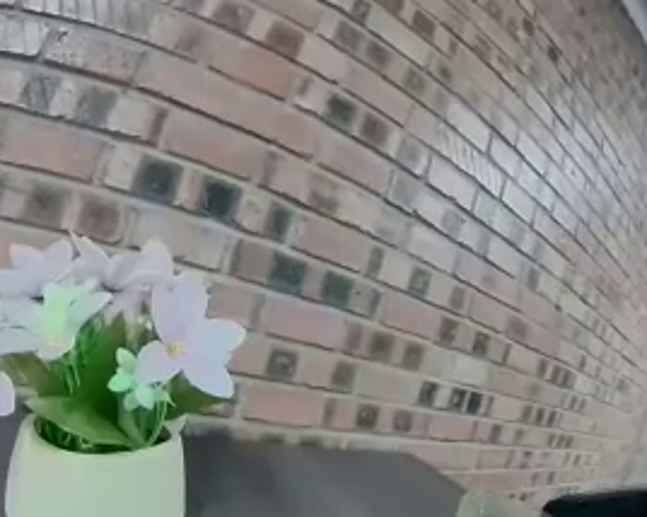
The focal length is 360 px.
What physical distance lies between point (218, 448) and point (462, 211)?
54.7 cm

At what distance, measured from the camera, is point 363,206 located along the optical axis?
0.55 metres

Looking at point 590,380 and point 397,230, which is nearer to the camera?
point 397,230

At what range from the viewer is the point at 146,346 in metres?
0.17

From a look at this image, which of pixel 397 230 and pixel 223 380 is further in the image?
pixel 397 230

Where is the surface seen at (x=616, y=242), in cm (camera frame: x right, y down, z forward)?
(87.7, -10.7, 94.7)

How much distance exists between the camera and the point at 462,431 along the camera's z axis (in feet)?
2.10

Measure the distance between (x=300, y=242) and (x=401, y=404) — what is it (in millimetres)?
320

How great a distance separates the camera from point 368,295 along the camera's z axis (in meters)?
0.55

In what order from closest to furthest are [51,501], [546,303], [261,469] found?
[51,501]
[261,469]
[546,303]

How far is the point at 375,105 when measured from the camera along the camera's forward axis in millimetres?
565

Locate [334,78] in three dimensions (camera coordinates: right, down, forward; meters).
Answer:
(0.012, -0.259, 0.536)

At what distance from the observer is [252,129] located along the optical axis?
484 millimetres

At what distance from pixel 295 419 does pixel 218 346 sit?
349 millimetres

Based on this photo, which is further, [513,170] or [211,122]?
[513,170]

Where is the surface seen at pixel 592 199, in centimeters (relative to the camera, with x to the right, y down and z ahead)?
(70.1, -20.2, 86.5)

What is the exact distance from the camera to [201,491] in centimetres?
28.8

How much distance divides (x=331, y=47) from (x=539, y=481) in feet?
3.72

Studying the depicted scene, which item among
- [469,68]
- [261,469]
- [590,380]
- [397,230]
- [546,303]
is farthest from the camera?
[590,380]

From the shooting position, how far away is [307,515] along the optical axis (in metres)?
0.29

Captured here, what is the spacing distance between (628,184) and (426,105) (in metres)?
0.88

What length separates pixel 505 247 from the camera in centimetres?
69.3

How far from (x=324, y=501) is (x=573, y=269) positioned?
0.84m
